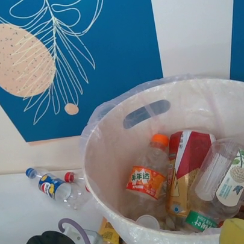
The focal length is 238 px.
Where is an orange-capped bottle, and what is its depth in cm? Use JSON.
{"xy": [149, 174], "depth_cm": 39.0}
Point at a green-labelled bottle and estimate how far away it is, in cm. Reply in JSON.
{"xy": [230, 177], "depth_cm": 31.6}
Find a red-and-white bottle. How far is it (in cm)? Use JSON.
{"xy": [186, 159], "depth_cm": 37.5}
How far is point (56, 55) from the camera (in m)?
0.494
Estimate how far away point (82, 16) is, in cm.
43.0
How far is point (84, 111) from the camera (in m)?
0.586
